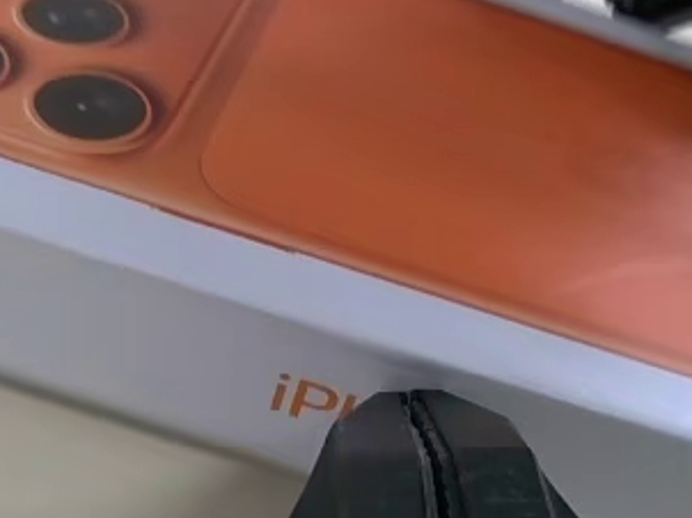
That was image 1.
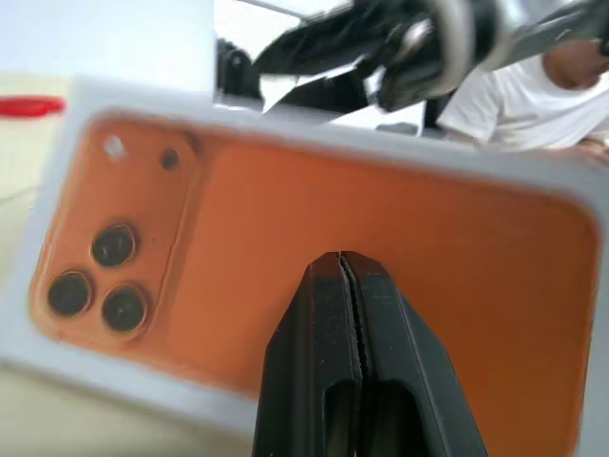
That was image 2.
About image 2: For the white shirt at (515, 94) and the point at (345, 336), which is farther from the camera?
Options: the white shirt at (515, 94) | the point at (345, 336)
the white shirt at (515, 94)
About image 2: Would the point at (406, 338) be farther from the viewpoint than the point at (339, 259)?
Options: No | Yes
No
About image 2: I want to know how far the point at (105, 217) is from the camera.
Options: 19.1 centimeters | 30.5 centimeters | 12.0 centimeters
12.0 centimeters
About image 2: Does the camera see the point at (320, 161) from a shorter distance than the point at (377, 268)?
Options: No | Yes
No
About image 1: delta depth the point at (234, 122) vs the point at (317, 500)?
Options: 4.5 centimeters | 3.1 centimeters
4.5 centimeters
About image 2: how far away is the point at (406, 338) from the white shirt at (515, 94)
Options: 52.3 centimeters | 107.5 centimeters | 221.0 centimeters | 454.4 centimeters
107.5 centimeters
